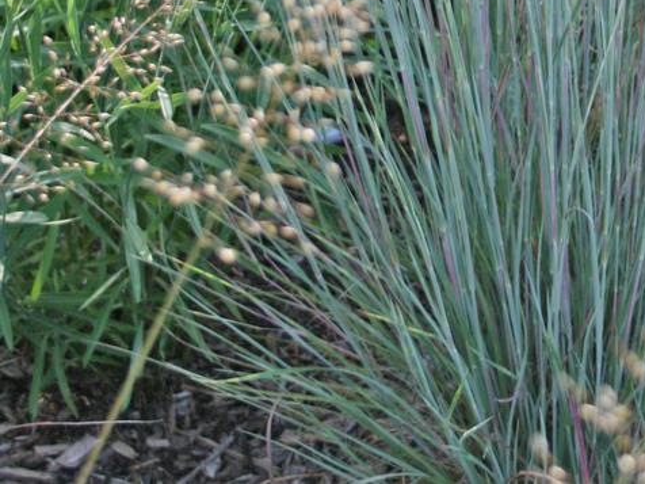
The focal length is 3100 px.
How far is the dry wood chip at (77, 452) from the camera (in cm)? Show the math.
Edge pixels: (93, 436), (60, 470)
Physical size ~ 2.7 cm
Apparent size = sqrt((93 - 60)**2 + (470 - 436)**2) = 47 px
Depth = focal length * physical size / apparent size = 3100 * 2.7 / 47 = 178.1 cm
